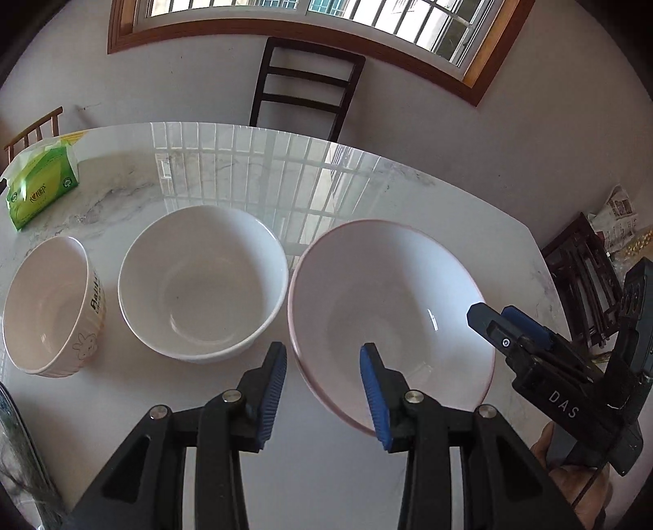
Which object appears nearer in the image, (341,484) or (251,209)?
(341,484)

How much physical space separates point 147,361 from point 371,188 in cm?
33.2

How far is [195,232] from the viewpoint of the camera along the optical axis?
163 millimetres

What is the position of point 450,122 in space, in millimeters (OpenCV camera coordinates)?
(522, -648, 765)

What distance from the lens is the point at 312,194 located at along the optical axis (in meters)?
0.289

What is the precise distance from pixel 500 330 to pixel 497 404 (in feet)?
0.555

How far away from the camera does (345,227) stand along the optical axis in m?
0.154

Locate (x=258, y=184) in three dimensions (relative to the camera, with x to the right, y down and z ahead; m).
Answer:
(-0.075, -0.116, 0.275)

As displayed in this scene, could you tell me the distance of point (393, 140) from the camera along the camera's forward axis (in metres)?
0.863

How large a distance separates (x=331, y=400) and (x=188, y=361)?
7.5 centimetres

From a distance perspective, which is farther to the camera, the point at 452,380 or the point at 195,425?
the point at 452,380

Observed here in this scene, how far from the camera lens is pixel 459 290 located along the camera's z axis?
16.6 centimetres

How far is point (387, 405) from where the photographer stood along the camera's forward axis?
73 millimetres

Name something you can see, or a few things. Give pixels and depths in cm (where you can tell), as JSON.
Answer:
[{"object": "large pink bowl", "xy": [392, 310], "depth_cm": 18.1}, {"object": "green tissue pack", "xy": [41, 188]}, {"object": "small cream bowl", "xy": [45, 314]}, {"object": "white bowl", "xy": [204, 281], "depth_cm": 18.1}]

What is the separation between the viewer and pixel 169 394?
0.143m

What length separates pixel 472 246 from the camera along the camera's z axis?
333 mm

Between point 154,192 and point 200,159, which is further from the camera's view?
point 200,159

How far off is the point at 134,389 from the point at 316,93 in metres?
0.945
